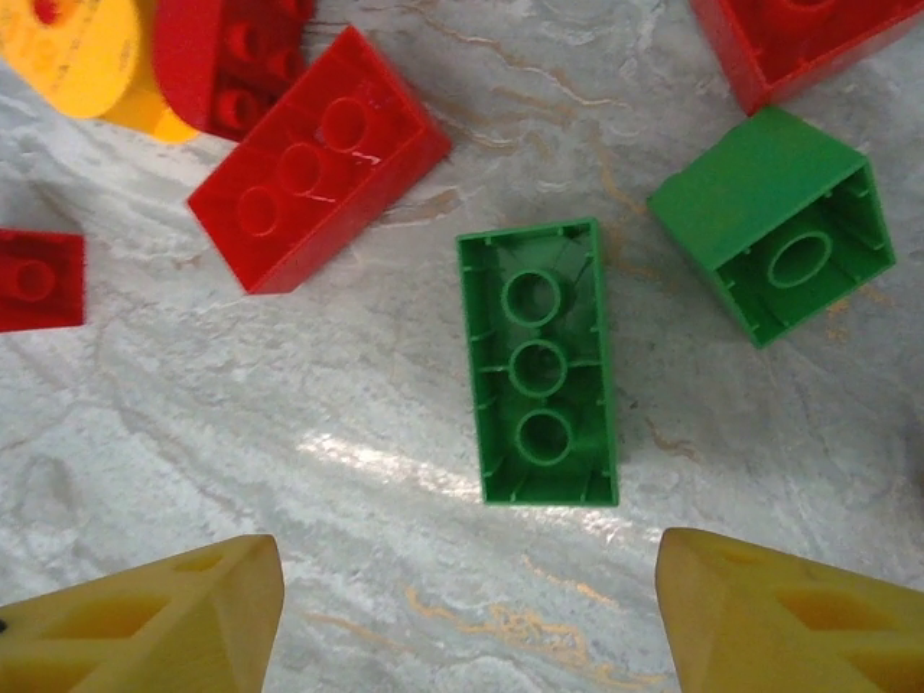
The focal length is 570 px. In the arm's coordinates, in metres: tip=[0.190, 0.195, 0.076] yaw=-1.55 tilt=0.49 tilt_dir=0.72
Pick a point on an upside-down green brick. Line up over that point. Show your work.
Upside-down green brick: at (539, 361)
Where the gripper would land: (527, 483)
Error right in the image ≈ 0.002 m
Error up in the image ≈ 0.029 m
Image right, in the arm's axes = (cos(yaw), sin(yaw)) = (cos(-1.55), sin(-1.55)) = (0.021, -1.000)
Image up, in the arm's axes = (-sin(yaw), cos(yaw)) = (1.000, 0.021)
Move = error right × image right + error up × image up = 0.002 × (0.021, -1.000) + 0.029 × (1.000, 0.021) = (0.029, -0.001) m
Goal = tip + move = (0.190, 0.195) + (0.029, -0.001) = (0.219, 0.194) m
Length of the move = √(0.029² + (-0.001)²) = 0.029 m
Lined up already (within 0.02 m)? 0.029 ≥ 0.02, so no
